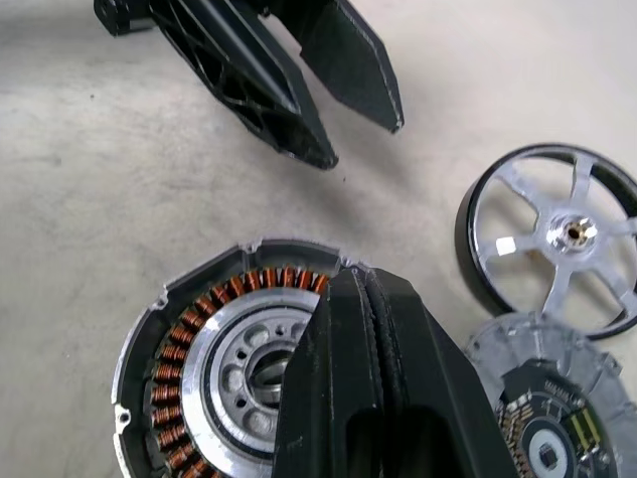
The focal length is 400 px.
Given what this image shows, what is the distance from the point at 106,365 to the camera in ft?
0.426

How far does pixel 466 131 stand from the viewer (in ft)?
0.693

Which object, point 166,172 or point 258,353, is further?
point 166,172

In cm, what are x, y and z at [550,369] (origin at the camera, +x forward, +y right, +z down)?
(13.2, 7.7, 4.3)

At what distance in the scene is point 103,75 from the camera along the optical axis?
7.74 inches

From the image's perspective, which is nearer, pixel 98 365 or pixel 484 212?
pixel 98 365

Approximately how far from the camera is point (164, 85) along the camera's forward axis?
0.199 meters

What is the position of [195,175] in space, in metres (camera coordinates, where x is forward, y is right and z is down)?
(0.175, -0.054, -0.028)

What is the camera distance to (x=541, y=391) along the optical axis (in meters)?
0.130

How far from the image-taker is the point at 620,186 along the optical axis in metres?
0.164

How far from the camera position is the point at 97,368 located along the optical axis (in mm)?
129

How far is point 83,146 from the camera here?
175 mm

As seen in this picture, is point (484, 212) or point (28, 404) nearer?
point (28, 404)

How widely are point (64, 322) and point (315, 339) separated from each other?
0.359 ft

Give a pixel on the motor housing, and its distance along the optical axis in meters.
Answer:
(213, 349), 0.118 meters

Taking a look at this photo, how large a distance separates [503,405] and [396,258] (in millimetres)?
66

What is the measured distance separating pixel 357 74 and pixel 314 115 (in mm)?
45

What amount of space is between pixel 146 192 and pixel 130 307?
0.051 m

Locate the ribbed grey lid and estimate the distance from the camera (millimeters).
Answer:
[545, 399], 129 millimeters
